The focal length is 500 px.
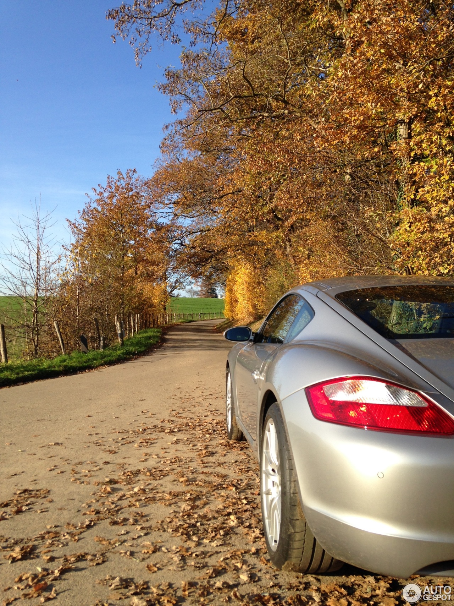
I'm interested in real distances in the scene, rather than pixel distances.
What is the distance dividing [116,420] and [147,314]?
110 feet

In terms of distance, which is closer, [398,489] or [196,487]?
[398,489]

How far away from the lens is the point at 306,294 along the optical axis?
11.3 ft

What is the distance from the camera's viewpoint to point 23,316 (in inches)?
625

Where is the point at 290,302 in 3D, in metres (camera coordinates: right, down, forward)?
(0.49, 0.00, 3.90)

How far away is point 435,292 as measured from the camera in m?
3.19

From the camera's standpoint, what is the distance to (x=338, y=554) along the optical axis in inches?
83.7

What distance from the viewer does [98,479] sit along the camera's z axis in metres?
4.37

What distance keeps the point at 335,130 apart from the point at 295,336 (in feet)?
24.7

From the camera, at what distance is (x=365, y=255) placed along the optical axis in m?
12.3

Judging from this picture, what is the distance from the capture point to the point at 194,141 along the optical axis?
927 inches

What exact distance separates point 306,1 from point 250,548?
16.2 meters

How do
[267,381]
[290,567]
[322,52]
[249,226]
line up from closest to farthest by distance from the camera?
1. [290,567]
2. [267,381]
3. [322,52]
4. [249,226]

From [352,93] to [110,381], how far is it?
7490 mm

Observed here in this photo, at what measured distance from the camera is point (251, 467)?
15.4ft

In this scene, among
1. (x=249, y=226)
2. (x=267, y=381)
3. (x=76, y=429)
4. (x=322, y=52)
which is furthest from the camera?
(x=249, y=226)

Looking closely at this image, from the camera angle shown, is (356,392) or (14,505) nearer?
(356,392)

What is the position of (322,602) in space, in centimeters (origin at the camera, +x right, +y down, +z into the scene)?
(46, 143, 241)

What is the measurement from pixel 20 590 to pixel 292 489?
4.89ft

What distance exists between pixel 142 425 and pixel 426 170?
6254 mm

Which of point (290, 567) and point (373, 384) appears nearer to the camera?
point (373, 384)

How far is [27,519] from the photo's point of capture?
3.48m

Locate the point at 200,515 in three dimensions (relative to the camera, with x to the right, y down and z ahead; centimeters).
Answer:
(-19, 149, 354)
